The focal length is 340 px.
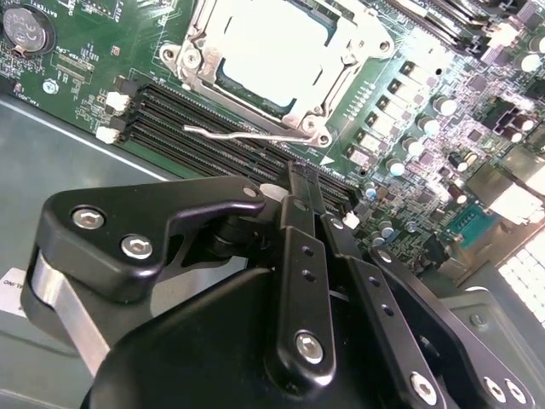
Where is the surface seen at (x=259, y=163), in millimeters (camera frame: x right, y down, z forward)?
(-7, -23, 198)

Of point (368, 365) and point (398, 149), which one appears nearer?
point (368, 365)

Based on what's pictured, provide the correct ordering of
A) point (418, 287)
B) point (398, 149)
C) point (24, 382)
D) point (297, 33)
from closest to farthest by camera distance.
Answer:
1. point (24, 382)
2. point (418, 287)
3. point (297, 33)
4. point (398, 149)

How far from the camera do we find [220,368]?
0.061m

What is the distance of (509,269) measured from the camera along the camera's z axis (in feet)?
0.594

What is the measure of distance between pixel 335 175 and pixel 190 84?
3.80 inches

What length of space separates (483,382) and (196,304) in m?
0.073

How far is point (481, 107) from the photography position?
7.06 inches

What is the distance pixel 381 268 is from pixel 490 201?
0.104 metres

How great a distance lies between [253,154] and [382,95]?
77 millimetres

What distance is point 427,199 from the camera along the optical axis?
0.208 metres

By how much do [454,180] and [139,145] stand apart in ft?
0.617

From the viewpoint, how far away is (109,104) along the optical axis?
0.550 ft

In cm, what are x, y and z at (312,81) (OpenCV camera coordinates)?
(2.1, -6.1, 16.9)

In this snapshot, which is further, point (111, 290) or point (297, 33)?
point (297, 33)

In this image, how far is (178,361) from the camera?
58 mm

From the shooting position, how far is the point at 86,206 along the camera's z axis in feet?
0.254

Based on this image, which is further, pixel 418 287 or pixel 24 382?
pixel 418 287

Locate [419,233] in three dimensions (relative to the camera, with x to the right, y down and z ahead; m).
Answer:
(0.098, 0.021, 0.222)

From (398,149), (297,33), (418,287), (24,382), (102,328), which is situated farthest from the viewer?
(398,149)

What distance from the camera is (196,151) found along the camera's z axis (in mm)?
196

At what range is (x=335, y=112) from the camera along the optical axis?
7.24 inches

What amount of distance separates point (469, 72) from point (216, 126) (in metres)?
0.135
